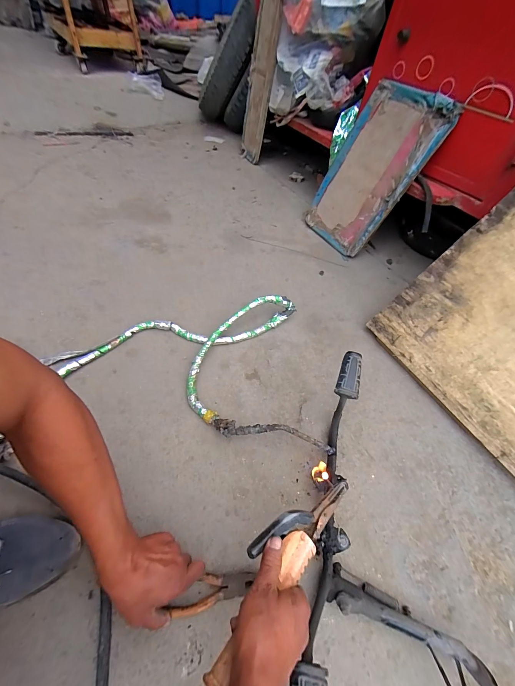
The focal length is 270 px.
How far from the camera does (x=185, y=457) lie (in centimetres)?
53.5

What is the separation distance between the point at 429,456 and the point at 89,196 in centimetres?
133.0

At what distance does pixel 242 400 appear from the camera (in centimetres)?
62.2

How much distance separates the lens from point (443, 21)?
67.2 cm

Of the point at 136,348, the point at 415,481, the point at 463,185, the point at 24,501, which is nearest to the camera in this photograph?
the point at 24,501

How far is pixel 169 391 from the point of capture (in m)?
0.613

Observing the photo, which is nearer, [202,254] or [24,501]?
[24,501]

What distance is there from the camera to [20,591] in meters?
0.375

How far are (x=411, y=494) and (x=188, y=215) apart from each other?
1085mm

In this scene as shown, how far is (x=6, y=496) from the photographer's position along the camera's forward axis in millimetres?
465

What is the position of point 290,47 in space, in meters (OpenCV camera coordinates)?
(0.111, -1.006, 0.932)

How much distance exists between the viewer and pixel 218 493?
50.5cm

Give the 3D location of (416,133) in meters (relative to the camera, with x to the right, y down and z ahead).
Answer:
(0.443, -0.584, 0.761)

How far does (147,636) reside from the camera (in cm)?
38.9

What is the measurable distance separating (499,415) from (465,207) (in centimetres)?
58.8

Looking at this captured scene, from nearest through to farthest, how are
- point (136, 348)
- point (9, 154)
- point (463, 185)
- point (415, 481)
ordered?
point (415, 481)
point (136, 348)
point (463, 185)
point (9, 154)

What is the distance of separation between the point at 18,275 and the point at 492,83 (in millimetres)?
1281

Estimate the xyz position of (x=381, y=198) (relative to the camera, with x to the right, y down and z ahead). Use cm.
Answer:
(38.4, -45.0, 85.1)

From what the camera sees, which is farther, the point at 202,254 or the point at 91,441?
the point at 202,254

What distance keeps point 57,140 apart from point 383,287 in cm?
156.1

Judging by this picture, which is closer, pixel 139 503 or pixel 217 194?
pixel 139 503

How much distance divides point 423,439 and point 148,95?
221.7 centimetres

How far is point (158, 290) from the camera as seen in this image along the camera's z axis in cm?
77.8
